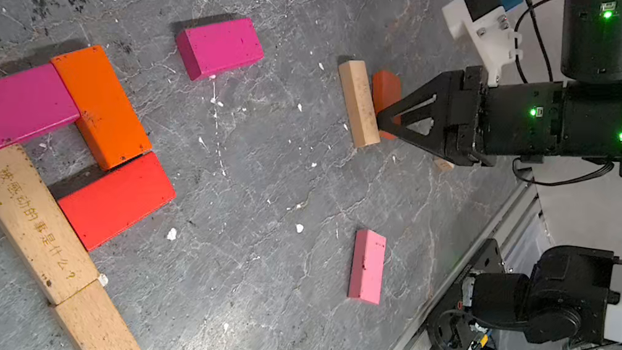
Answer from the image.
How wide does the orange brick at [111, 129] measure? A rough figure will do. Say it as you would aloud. Three centimetres.
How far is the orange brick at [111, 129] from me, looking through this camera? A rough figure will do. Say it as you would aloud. Twenty-three centimetres.
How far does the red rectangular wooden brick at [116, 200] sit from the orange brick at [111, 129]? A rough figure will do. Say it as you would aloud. Four centimetres.
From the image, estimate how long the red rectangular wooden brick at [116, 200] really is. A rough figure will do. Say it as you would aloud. Six centimetres.
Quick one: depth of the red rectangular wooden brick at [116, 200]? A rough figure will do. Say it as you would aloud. Twenty-three centimetres.
